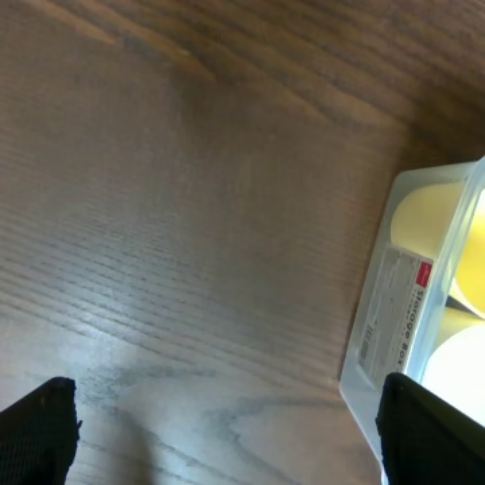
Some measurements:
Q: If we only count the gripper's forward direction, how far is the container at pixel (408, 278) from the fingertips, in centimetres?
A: 13.1 cm
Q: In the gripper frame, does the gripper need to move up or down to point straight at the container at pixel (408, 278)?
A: Down
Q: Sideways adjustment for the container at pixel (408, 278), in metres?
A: Right: 0.102 m
